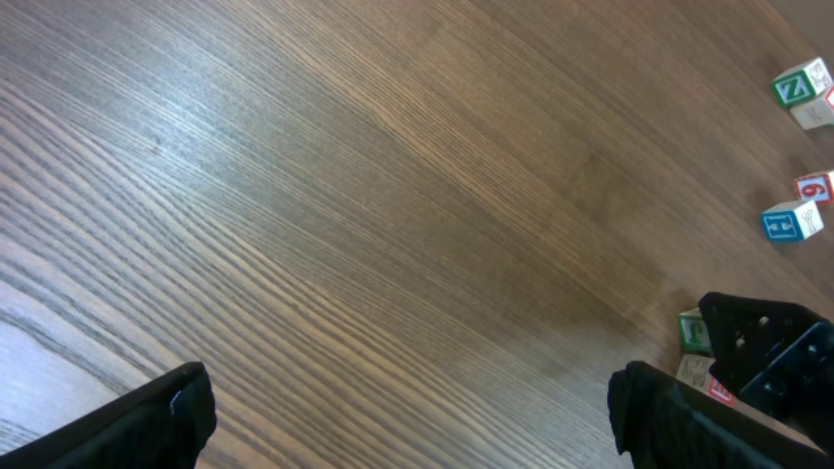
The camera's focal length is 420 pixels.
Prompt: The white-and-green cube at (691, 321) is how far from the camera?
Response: About 357 millimeters.

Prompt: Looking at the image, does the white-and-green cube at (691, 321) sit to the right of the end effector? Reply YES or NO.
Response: YES.

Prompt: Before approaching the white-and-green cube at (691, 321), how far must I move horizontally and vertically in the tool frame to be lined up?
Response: 232 millimeters to the right and 150 millimeters down.

